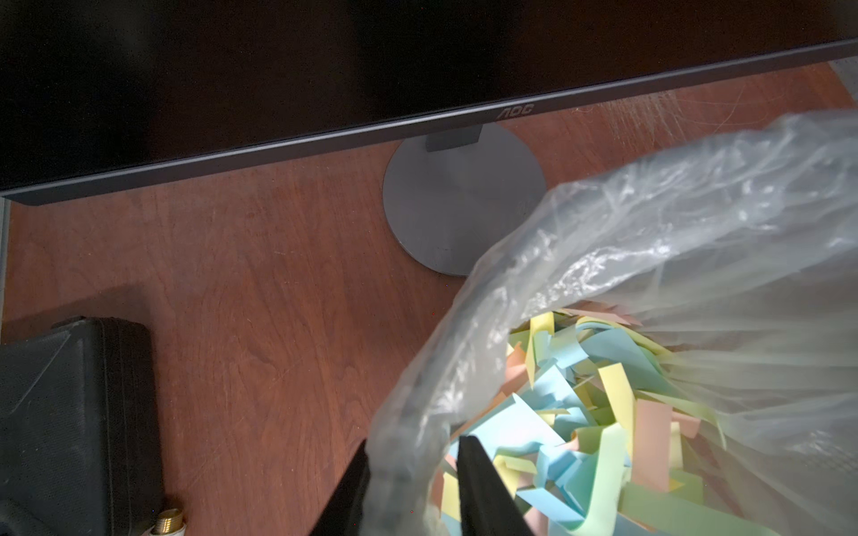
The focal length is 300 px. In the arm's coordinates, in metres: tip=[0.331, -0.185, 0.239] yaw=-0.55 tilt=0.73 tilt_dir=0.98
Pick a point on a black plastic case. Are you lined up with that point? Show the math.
Black plastic case: pixel (70, 418)
Going straight down, the gripper lands at: (424, 440)
Offset right in the picture: about -0.282 m
Offset up in the picture: about -0.022 m (measured parallel to the ground, though from here the point appears above the landing spot)
Picture right, in the arm's axes = (cos(yaw), sin(yaw)) = (cos(-0.55), sin(-0.55)) = (0.853, -0.523)
Picture up, in the arm's axes = (-sin(yaw), cos(yaw)) = (0.523, 0.853)
Move = offset right * picture right + offset up * picture up = -0.282 * (0.853, -0.523) + (-0.022) * (0.523, 0.853) = (-0.252, 0.129) m
Target = tip + move = (0.331, -0.185) + (-0.252, 0.129) = (0.079, -0.056) m
Distance to move = sqrt((-0.252)^2 + 0.129^2) = 0.283 m
Lined up (within 0.02 m)? 0.283 >= 0.02, so no
